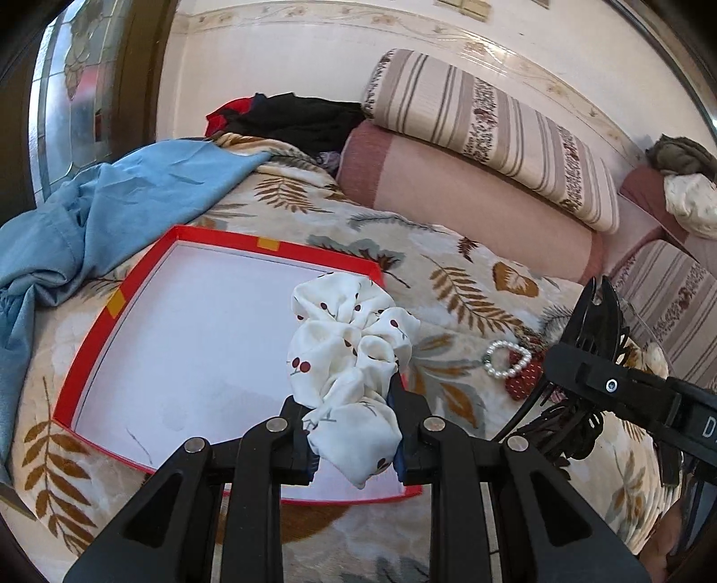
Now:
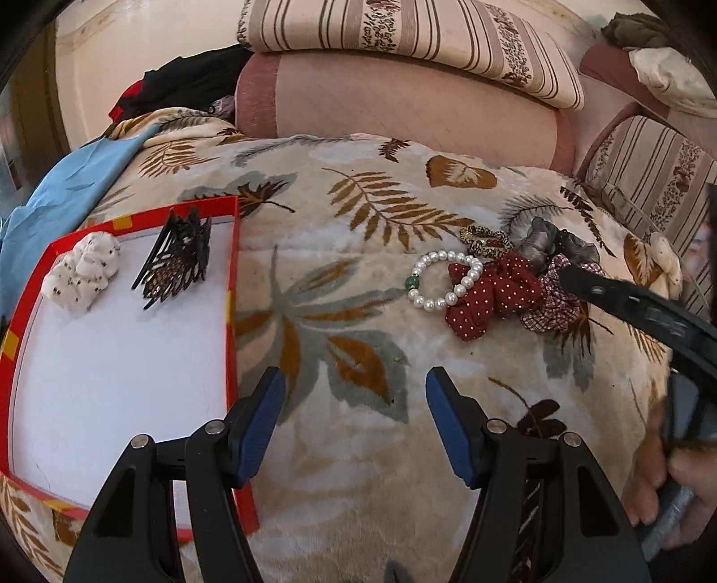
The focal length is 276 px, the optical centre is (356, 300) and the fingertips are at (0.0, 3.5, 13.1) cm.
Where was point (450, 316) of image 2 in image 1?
[508, 383]
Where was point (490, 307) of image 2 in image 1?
[534, 381]
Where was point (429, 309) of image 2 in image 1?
[497, 377]
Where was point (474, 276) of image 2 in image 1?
[527, 361]
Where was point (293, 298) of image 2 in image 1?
[417, 353]
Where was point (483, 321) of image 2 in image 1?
[529, 389]
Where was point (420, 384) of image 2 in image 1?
[491, 421]
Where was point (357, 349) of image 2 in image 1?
[457, 394]
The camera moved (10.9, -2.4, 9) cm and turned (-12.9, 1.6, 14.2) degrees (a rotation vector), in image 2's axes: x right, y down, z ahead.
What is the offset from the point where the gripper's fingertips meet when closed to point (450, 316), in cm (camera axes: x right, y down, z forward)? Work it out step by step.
Match in image 1: (508, 383)
Lens distortion: too large to triangulate
Depth ≈ 19.9 cm
Right of the camera ≈ 7.0 cm
Down from the camera ≈ 1.2 cm
From the fingertips = (right, down, depth) - fingertips = (7.0, 1.2, 19.9) - (0.0, 3.5, 13.1) = (7.0, -2.3, 6.8) cm
Between the fingers? no
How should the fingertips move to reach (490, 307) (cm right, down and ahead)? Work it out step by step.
Match in image 1: (534, 381)
Lens distortion: too large to triangulate
Depth ≈ 18.5 cm
Right of the camera ≈ 9.7 cm
Down from the camera ≈ 0.5 cm
From the fingertips = (right, down, depth) - fingertips = (9.7, 0.5, 18.5) - (0.0, 3.5, 13.1) = (9.7, -3.0, 5.4) cm
Between the fingers? no
